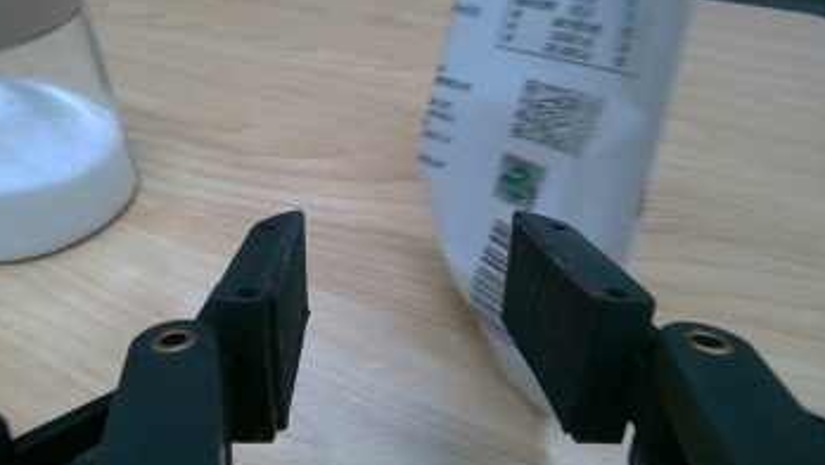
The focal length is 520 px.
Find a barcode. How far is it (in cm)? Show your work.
Pixel: (558, 110)
Endpoints: (518, 104), (594, 130)
Size in pixels = sqrt((594 - 518)**2 + (130 - 104)**2) = 80 px
Real size ~ 2.0 cm
Depth = focal length * real size / size in pixels = 520 * 2.0 / 80 = 13.0 cm
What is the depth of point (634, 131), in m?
0.112
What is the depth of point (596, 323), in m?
0.072
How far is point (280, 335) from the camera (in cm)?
7.7
